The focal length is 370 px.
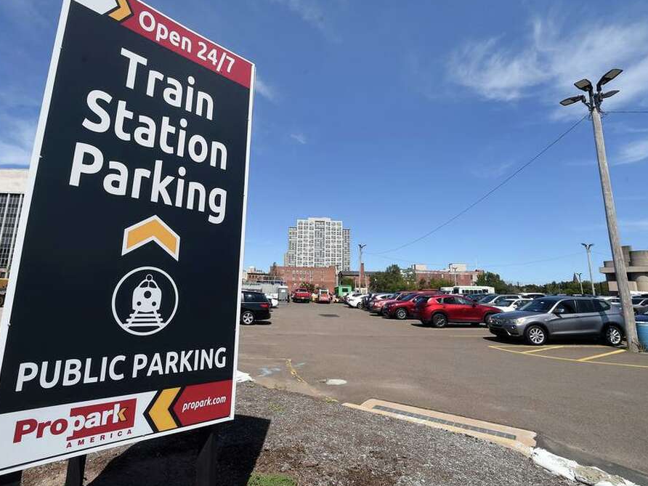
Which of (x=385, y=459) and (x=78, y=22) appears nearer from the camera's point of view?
(x=78, y=22)

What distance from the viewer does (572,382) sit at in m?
7.78

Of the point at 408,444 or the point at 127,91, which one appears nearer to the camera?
the point at 127,91

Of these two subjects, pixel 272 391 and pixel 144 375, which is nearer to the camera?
pixel 144 375

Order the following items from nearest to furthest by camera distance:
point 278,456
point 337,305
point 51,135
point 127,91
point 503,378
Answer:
point 51,135 < point 127,91 < point 278,456 < point 503,378 < point 337,305

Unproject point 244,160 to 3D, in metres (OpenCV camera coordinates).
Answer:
(-0.58, -0.59, 2.55)

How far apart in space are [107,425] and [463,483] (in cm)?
300

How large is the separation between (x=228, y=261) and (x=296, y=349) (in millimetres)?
8843

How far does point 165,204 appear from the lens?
2.04 metres

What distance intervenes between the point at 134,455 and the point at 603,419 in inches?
236

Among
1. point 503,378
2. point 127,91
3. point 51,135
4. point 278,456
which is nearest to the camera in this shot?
point 51,135

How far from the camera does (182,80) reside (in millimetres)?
2247

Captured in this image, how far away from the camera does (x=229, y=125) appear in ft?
8.18

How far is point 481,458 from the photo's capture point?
390 centimetres

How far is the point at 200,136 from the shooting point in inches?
89.7

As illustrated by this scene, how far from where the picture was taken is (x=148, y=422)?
1.87m

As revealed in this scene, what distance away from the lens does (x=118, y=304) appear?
1.79 meters

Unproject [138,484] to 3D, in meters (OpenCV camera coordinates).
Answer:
(-1.55, 2.00, 2.99)

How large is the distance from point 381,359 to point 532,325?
645cm

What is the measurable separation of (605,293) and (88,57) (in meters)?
91.3

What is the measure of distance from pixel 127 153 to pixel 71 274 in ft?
2.29

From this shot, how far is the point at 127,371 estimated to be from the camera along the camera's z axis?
180 centimetres

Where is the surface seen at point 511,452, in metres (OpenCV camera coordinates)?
(1.88, 2.14, 4.14)
